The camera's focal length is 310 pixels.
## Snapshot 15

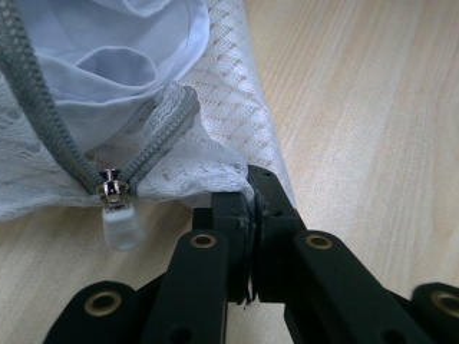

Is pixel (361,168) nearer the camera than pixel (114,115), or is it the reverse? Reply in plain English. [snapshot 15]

Comparing how far pixel (361,168) and pixel (114,115) are from the camera, the nearer is pixel (114,115).

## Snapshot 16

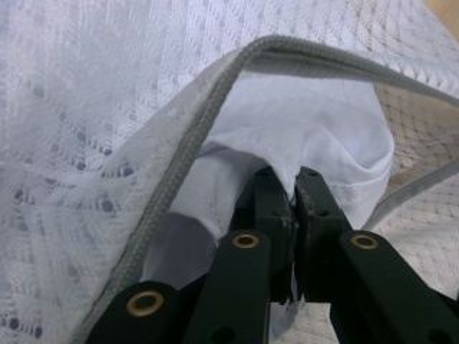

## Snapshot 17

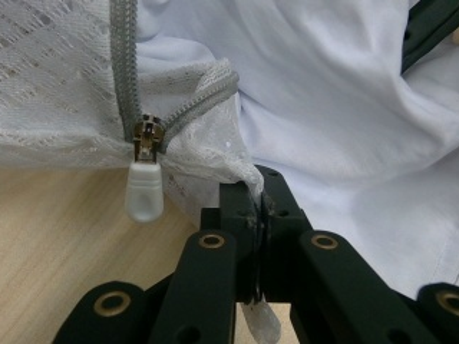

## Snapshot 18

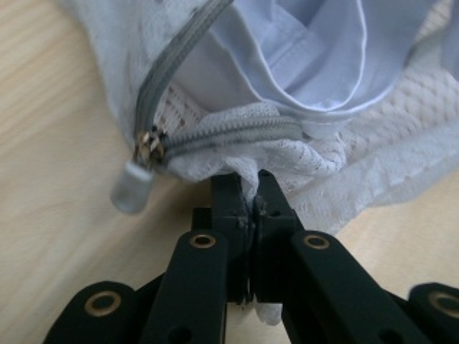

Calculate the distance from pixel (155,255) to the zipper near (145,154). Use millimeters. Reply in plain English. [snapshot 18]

distance from pixel (155,255) to the zipper near (145,154) is roughly 38 mm

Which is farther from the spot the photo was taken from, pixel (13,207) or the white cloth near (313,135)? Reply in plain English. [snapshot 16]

Seen from the camera, of pixel (13,207) and the white cloth near (313,135) the further one is pixel (13,207).

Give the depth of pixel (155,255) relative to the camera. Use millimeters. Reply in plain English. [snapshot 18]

The z-distance from the camera to pixel (155,255) is 107 mm.

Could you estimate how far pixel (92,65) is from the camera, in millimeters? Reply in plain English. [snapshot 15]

The distance between the lens and pixel (92,65) is 95 mm.

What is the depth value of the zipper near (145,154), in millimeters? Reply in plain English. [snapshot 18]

The estimated depth of the zipper near (145,154) from the camera is 91 mm.

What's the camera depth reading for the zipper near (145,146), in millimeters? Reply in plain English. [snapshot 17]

Relative to the camera, the zipper near (145,146) sits at a depth of 83 mm.

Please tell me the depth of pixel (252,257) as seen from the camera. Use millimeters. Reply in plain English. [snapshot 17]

The camera depth at pixel (252,257) is 76 mm.

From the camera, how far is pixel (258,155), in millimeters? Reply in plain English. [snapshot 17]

Pixel (258,155) sits 126 mm from the camera.

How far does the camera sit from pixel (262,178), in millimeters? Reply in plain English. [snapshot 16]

The image puts pixel (262,178) at a depth of 92 mm.

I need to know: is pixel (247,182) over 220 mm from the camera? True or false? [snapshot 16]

False.

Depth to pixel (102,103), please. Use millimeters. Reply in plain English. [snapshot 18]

The depth of pixel (102,103) is 118 mm.

